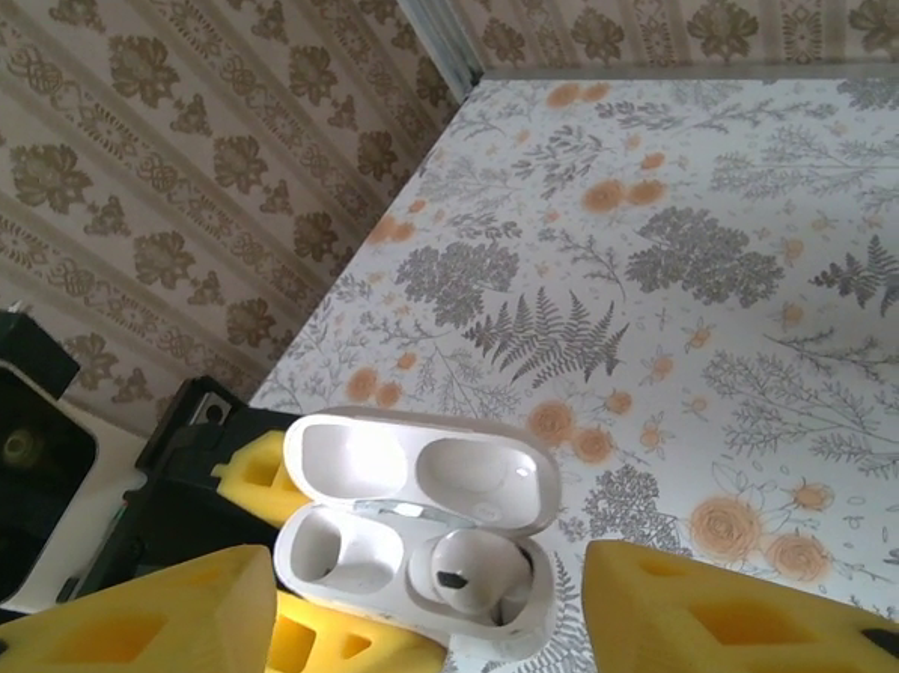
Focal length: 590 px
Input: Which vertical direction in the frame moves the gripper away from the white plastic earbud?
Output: up
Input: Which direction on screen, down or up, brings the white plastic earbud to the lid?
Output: up
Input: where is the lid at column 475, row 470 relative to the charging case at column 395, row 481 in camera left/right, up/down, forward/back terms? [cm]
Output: 1.6 centimeters to the right, 0.4 centimeters up and 0.6 centimeters back
